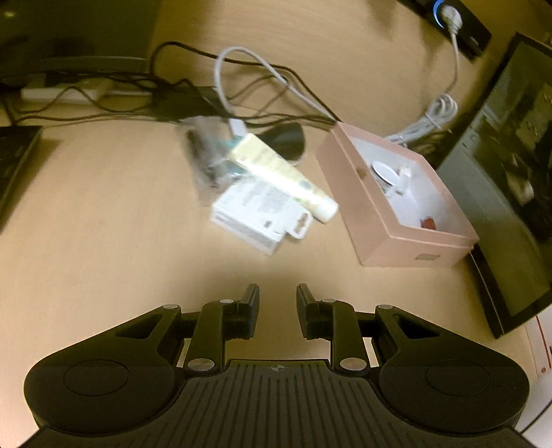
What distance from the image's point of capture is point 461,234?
1.082 feet

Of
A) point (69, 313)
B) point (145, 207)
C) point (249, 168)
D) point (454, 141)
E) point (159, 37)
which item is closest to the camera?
point (69, 313)

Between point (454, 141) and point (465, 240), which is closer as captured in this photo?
point (465, 240)

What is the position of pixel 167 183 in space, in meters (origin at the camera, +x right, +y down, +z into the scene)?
(-0.116, -0.049, 0.257)

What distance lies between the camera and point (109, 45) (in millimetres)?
192

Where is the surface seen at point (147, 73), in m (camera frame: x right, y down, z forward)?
(-0.221, -0.267, 0.346)

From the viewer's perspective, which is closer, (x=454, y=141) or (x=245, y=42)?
(x=245, y=42)

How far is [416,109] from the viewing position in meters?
0.45

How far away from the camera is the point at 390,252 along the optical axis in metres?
0.26

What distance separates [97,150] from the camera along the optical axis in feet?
0.83

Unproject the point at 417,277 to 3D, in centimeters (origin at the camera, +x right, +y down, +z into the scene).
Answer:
(18.3, 6.3, 29.2)

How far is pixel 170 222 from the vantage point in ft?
0.75

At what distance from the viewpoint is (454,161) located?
1.342 feet

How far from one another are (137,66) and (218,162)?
15.8 cm

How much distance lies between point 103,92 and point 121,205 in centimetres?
26.6

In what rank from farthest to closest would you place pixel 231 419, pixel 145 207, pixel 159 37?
pixel 159 37 → pixel 145 207 → pixel 231 419

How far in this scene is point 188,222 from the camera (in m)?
0.23

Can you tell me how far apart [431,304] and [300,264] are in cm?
18.3

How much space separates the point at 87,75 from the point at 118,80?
2.47 inches

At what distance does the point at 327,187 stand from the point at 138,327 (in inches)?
12.30

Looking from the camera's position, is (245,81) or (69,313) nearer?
(69,313)

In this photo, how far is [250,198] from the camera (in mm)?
245

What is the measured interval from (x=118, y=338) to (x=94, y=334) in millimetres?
118
